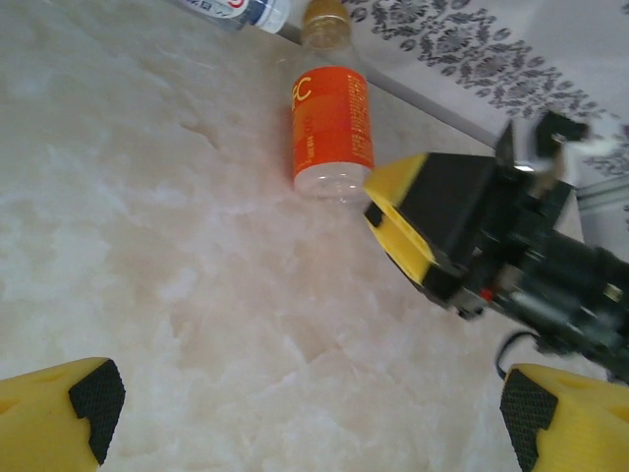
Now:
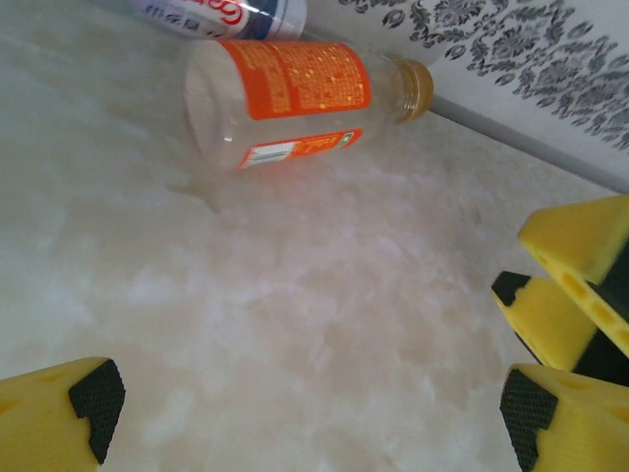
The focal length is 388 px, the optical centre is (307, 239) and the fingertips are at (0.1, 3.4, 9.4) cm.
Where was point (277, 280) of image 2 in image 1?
[260, 203]
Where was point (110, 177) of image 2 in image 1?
[139, 113]
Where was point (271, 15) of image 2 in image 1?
[264, 3]
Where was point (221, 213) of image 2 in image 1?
[220, 149]
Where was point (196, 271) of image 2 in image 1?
[199, 189]
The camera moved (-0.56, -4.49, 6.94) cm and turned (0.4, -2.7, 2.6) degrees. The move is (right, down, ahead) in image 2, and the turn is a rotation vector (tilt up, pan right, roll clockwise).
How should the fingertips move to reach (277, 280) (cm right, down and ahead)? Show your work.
Match in image 1: (260, 203)
Lens distortion: small
With the camera's turn undone = (260, 203) rotated by (-0.4, 2.7, -2.6) degrees = (277, 208)
Shift in y = 208 - 280 = -72 px
Pixels from centre = 208 - 239 = -31 px
Depth = (focal length * move down - pixels from centre * move ahead) / shift = (388 * (-4.49) - (-31) * 6.94) / (-72) = (-1742.12 - (-215.14)) / (-72) = -1526.98 / (-72) = 21.2 cm
Right of the camera = (x - centre x) * depth / focal length = (277 - 307) * 21.2 / 388 = -1.6 cm
Down from the camera = (y - centre y) * depth / focal length = (280 - 239) * 21.2 / 388 = 2.2 cm
Offset = (right, down, depth) - fingertips = (-1.6, 2.2, 21.2) - (0.1, 3.4, 9.4) = (-1.7, -1.2, 11.8) cm
Between the fingers? no
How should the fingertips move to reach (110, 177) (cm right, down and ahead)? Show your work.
Match in image 1: (139, 113)
Lens distortion: small
With the camera's turn undone = (139, 113) rotated by (-0.4, 2.7, -2.6) degrees = (155, 126)
Shift in y = 126 - 177 = -51 px
Pixels from centre = 126 - 239 = -113 px
Depth = (focal length * move down - pixels from centre * move ahead) / shift = (388 * (-4.49) - (-113) * 6.94) / (-51) = (-1742.12 - (-784.22)) / (-51) = -957.9 / (-51) = 18.8 cm
Right of the camera = (x - centre x) * depth / focal length = (110 - 307) * 18.8 / 388 = -9.5 cm
Down from the camera = (y - centre y) * depth / focal length = (177 - 239) * 18.8 / 388 = -3.0 cm
Offset = (right, down, depth) - fingertips = (-9.5, -3.0, 18.8) - (0.1, 3.4, 9.4) = (-9.6, -6.4, 9.4) cm
Between the fingers? no
